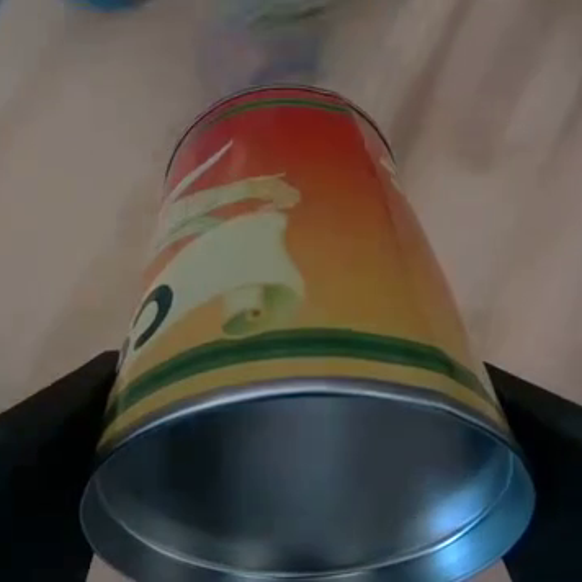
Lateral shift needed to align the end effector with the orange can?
0.002 m to the right
